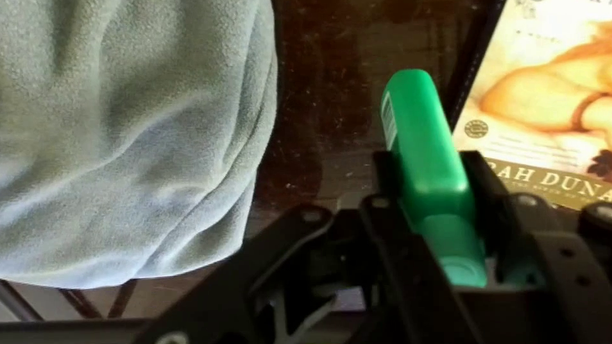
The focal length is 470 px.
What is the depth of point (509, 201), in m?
0.13
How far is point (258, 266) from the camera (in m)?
0.10
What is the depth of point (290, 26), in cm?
25.7
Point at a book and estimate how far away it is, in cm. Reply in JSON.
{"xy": [602, 99], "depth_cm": 23.9}
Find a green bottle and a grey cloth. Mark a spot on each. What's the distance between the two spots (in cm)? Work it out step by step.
Green bottle: pixel (436, 192), depth ~ 13.7 cm
Grey cloth: pixel (102, 51), depth ~ 20.8 cm
Difference across the image ~ 14.3 cm
Depth difference = 20.8 - 13.7 = 7.1 cm
Distance = sqrt(difference across the image**2 + depth difference**2) = sqrt(14.3**2 + 7.1**2) = 16.0 cm
